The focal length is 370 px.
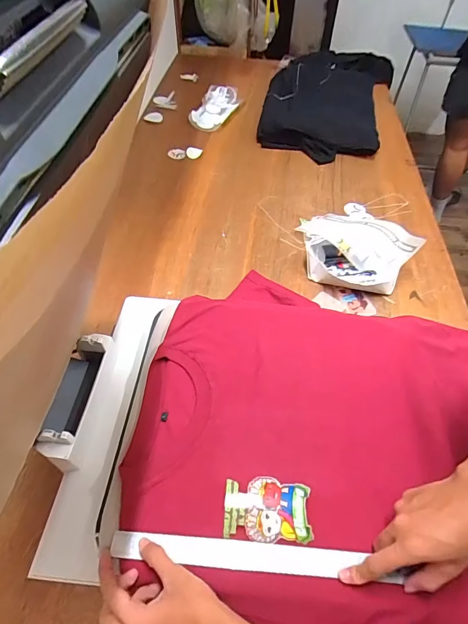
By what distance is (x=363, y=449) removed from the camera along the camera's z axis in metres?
0.493

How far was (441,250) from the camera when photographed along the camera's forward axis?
0.899 metres

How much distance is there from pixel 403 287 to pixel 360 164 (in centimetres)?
52.9

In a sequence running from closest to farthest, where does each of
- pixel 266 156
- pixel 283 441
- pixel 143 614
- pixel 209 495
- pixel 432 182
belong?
1. pixel 143 614
2. pixel 209 495
3. pixel 283 441
4. pixel 266 156
5. pixel 432 182

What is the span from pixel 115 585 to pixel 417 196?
1.113 m

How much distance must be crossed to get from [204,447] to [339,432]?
18.9 centimetres

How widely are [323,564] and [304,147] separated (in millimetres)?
1077

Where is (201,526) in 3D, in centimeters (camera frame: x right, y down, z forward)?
(-3.8, 24.8, 42.2)

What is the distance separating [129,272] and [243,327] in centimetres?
32.5

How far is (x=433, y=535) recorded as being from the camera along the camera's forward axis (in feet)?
1.178

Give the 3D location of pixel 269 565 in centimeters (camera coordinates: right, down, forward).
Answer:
(4.0, 28.3, 40.7)

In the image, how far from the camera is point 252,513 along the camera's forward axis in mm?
427

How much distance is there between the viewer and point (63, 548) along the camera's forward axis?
43.4cm

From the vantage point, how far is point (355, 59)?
1462mm

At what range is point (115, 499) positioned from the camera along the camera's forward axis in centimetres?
43.6

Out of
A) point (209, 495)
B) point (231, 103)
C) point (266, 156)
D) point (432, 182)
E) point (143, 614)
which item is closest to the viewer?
point (143, 614)

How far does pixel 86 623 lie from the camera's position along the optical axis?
1.470ft

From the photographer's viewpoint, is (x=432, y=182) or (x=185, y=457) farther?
(x=432, y=182)

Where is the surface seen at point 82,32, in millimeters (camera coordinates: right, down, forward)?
(-90, -166, 216)

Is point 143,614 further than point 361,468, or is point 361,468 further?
point 361,468

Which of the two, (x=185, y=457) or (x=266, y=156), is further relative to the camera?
(x=266, y=156)

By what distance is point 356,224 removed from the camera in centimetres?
86.1

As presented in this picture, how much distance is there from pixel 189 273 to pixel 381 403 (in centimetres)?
48.0
